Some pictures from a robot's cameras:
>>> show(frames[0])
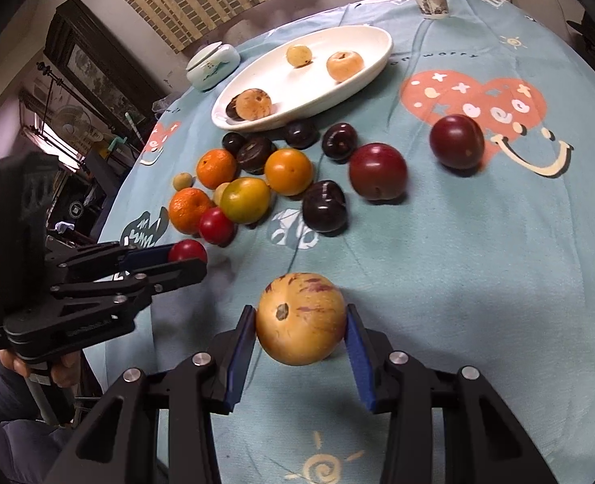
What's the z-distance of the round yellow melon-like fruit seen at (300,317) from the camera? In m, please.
The depth is 0.099 m.
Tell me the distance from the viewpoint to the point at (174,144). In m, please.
Close to 0.401 m.
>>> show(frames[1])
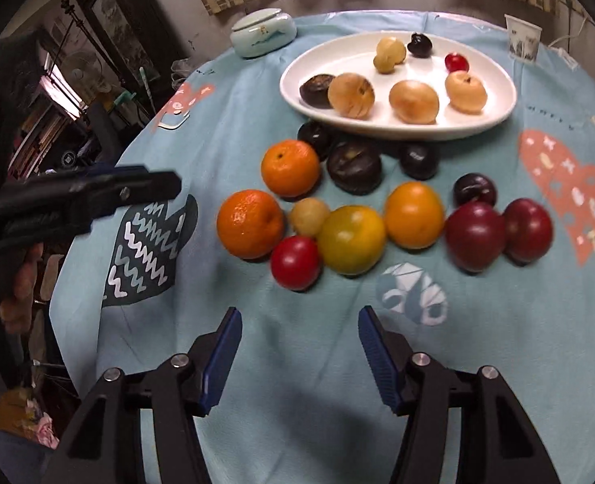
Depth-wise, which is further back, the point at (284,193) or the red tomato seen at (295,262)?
That would be the point at (284,193).
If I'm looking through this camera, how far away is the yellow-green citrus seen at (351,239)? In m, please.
It's 0.128 m away.
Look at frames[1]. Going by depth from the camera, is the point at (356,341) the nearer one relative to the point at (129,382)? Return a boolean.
false
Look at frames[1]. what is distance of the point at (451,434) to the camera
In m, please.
Roughly 0.085 m from the viewpoint.
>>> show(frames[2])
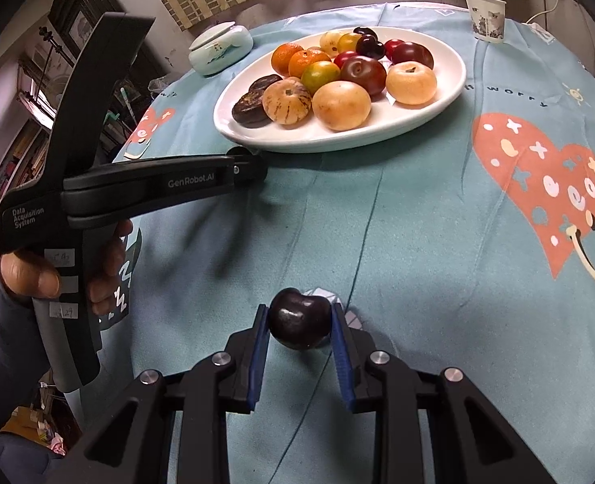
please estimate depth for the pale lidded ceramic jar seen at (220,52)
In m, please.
Its depth is about 0.349 m.
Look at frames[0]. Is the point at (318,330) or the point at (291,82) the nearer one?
The nearer one is the point at (318,330).
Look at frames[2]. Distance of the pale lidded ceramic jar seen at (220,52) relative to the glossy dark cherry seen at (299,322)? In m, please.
The distance is about 0.484 m.
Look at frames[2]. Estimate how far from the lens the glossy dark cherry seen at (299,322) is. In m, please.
It's about 0.109 m away.
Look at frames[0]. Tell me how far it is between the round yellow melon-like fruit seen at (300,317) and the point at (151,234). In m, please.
About 0.284 m apart.
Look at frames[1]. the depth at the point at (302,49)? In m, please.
It's 0.339 m away.
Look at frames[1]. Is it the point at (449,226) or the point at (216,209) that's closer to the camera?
The point at (449,226) is closer.
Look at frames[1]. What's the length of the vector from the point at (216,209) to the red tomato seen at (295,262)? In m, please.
0.107 m or so.
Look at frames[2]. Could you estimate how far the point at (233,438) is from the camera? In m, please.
It's roughly 0.113 m from the lens.
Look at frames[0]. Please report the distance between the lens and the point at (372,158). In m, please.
It's 0.142 m away.
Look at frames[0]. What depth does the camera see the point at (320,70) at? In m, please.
About 0.275 m.
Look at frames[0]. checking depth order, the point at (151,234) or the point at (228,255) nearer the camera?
The point at (228,255) is nearer.
